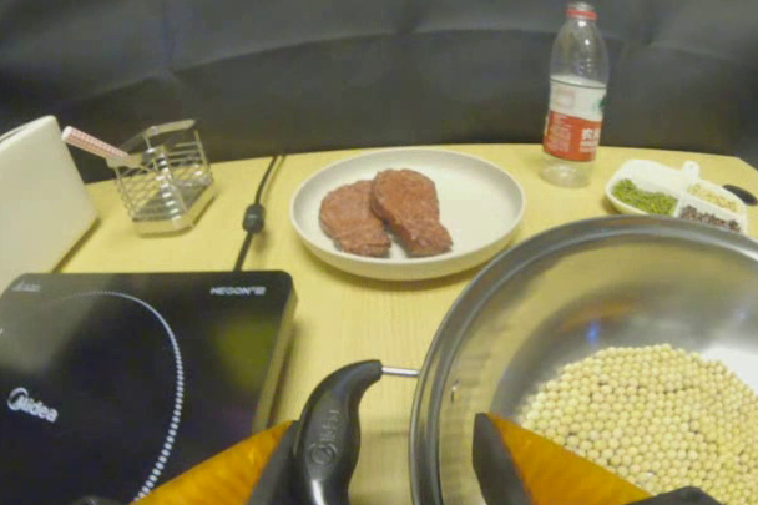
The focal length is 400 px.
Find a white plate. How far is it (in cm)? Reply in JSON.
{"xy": [478, 191], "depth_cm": 39.0}
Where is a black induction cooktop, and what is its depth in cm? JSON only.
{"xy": [112, 375], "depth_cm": 16.9}
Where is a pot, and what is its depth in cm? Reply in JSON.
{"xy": [611, 282], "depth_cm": 21.1}
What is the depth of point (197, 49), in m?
0.429
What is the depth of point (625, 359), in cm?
20.7
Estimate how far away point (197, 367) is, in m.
0.177
